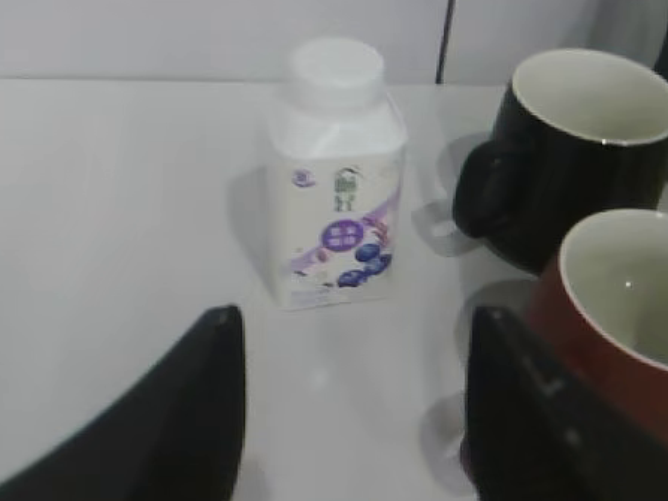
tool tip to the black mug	23.8 centimeters
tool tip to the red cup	21.9 centimeters
